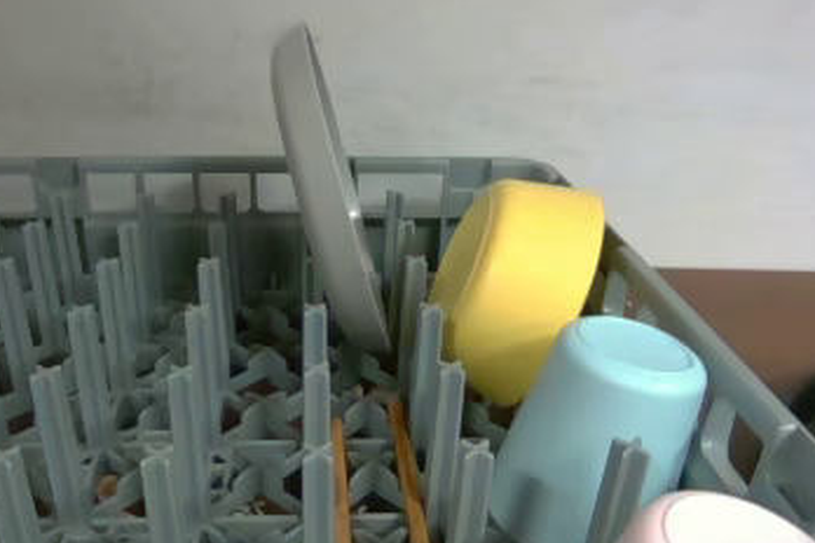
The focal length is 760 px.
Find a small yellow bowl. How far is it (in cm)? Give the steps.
Position in the image: (516, 272)
Endpoints: (471, 385), (551, 185)
Size in the image = sqrt((551 - 471)**2 + (385 - 185)**2) = 215 px
Real size ~ 10.3 cm
Depth = focal length * real size / size in the image = 760 * 10.3 / 215 = 36.4 cm
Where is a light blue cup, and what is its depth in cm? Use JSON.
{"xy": [619, 387], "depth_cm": 27.4}
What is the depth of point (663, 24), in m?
0.538
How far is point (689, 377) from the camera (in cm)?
27.8
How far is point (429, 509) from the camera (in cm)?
33.6
